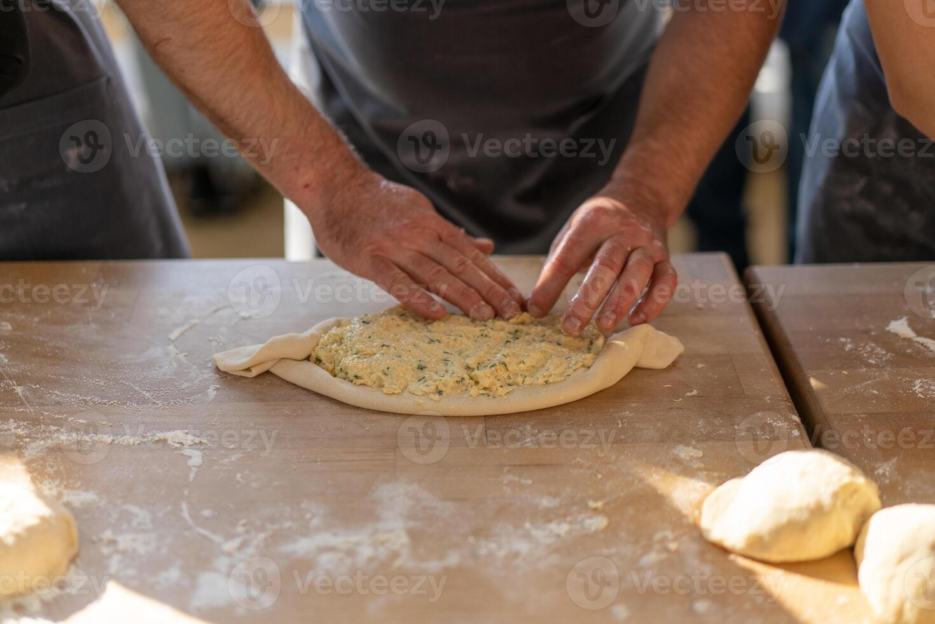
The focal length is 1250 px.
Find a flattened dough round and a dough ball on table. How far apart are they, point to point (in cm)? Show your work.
Flattened dough round: pixel (517, 400), depth: about 89.8 cm
Dough ball on table: pixel (791, 507), depth: about 77.7 cm
Difference across the image: about 17.5 cm
Depth difference = 89.8 - 77.7 = 12.1 cm
Distance = sqrt(difference across the image^2 + depth difference^2) = sqrt(17.5^2 + 12.1^2) = 21.3 cm
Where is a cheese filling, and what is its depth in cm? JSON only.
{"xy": [455, 354], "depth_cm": 94.8}
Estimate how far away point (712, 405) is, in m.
0.905
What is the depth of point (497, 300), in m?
0.997
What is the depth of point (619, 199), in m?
1.049
